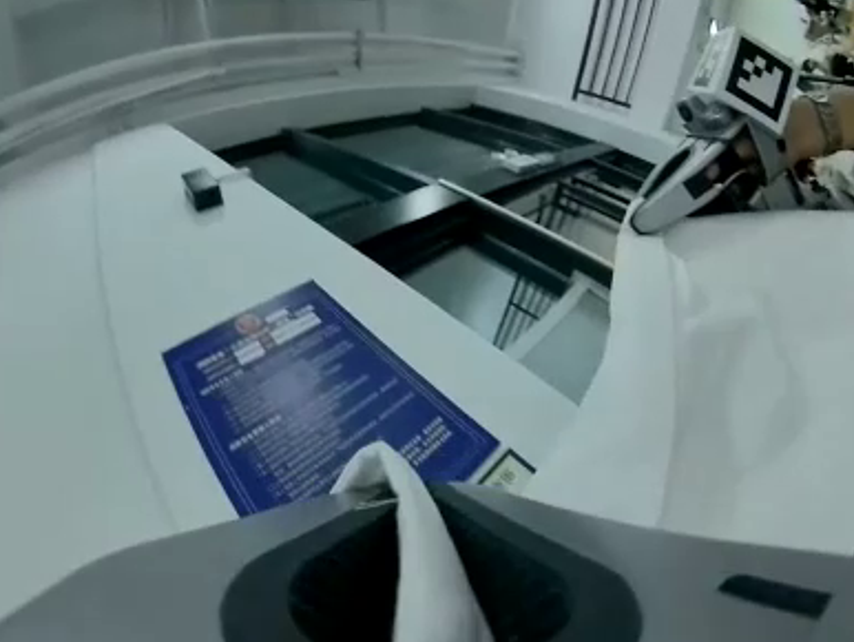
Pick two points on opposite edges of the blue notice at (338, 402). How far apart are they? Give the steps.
True size ≈ 30.4 cm
Edges: (212, 466), (410, 367)
Size in the image = √((410 − 212)² + (466 − 367)²) = 221 px
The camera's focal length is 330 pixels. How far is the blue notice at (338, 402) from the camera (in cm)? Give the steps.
Distance from the camera = focal length × true size / size in the image = 330 × 30.4 / 221 = 45.4 cm
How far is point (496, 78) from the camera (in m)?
4.66
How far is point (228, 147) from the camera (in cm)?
234.7
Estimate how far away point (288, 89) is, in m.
2.57
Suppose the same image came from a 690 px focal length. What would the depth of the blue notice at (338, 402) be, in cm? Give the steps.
Distance from the camera = focal length × true size / size in the image = 690 × 30.4 / 221 = 94.9 cm
